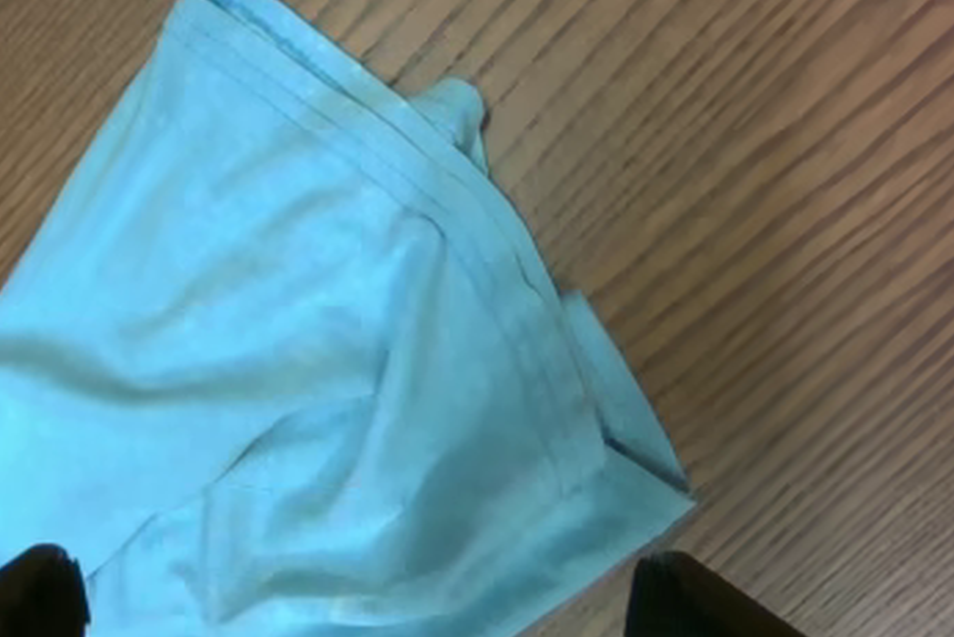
From the jaws, how far left or right is the blue cloth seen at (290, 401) in centimetres? Round it. Number only. Use signs: + is left. 2
The blue cloth is how far from the camera in centimetres? Round it. Number only. 29
